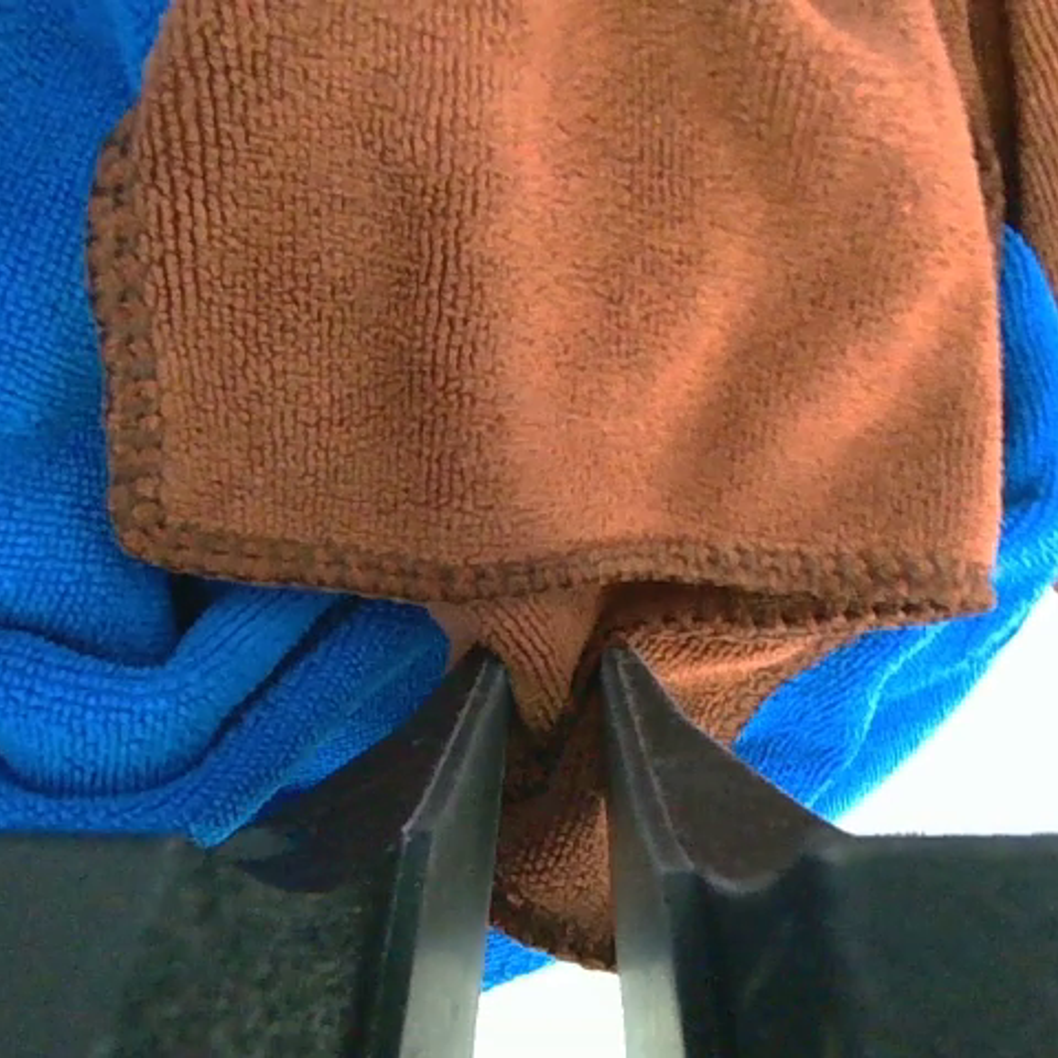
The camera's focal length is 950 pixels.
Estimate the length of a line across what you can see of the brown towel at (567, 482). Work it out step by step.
Physical span ≈ 12.0 cm
Endpoints: (115, 482), (997, 482)
Apparent span = 997 − 115 = 882 px
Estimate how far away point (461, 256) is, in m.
0.111
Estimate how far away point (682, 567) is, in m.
0.131
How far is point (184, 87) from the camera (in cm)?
10.1
